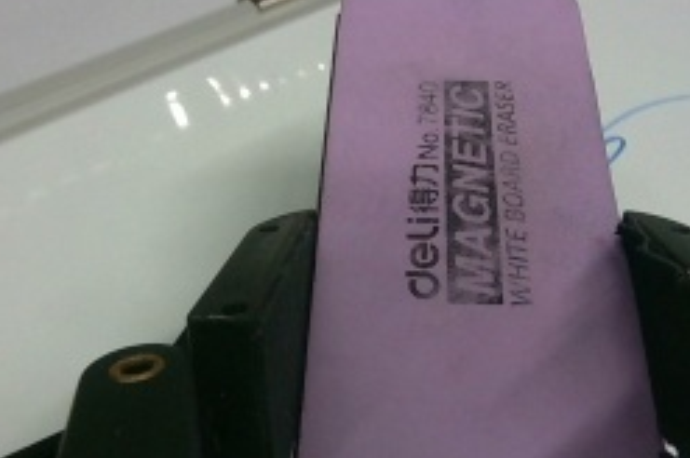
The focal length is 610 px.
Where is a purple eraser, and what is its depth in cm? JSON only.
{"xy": [481, 439], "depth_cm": 7.8}
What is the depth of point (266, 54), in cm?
20.7
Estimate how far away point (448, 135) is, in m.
0.097
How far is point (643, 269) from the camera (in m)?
0.085
